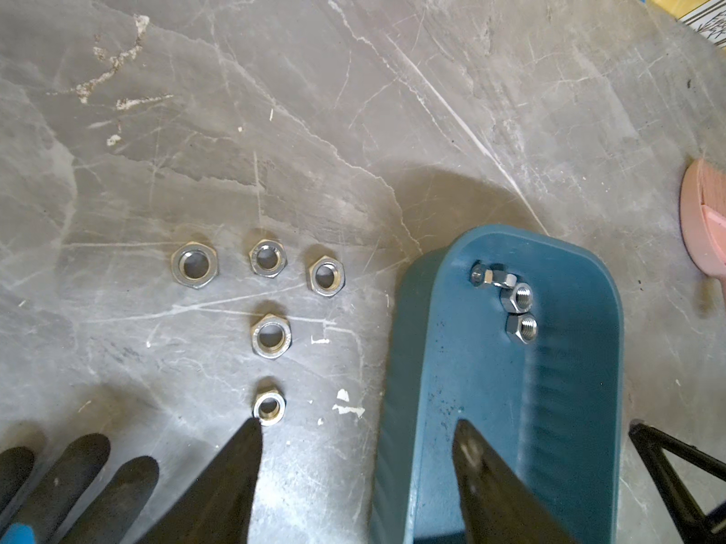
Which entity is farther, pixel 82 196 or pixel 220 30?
pixel 220 30

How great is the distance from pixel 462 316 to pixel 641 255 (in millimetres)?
259

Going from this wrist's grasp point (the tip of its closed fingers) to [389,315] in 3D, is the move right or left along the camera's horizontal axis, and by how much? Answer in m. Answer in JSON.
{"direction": "right", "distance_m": 0.022}

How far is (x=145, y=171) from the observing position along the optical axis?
6.69 inches

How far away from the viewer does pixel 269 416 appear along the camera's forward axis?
0.617ft

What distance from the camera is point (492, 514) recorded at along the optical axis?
0.229 ft

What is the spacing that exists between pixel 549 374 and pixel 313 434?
0.197 m

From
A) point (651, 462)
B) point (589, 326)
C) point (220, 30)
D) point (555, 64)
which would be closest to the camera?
point (220, 30)

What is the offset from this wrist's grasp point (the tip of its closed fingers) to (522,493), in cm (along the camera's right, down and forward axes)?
(3.7, -0.4, -2.9)

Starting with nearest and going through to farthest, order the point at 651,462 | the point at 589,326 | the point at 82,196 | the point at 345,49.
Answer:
the point at 82,196, the point at 345,49, the point at 589,326, the point at 651,462

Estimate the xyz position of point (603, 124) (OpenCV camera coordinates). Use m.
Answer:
(0.260, -0.150, 0.335)

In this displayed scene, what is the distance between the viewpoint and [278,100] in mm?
201

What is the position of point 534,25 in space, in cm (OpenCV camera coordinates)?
(16.9, -22.9, 30.0)

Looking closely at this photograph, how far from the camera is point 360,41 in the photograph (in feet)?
0.740

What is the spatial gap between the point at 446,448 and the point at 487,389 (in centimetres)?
5.5

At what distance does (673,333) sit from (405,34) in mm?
430

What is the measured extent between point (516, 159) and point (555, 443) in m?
0.226

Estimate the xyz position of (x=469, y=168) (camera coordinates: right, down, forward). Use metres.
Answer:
(0.090, -0.083, 0.261)

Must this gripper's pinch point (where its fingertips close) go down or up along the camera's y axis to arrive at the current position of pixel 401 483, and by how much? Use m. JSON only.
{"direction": "down", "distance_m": 0.059}

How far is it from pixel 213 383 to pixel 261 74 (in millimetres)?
188

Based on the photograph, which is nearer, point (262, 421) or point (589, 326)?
point (262, 421)

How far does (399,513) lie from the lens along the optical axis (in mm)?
165

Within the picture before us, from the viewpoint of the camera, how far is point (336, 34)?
218 millimetres

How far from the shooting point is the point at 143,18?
17.1 centimetres

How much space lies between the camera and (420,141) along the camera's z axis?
24.4cm

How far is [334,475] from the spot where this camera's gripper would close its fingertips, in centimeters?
13.9

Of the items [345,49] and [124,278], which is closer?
[124,278]
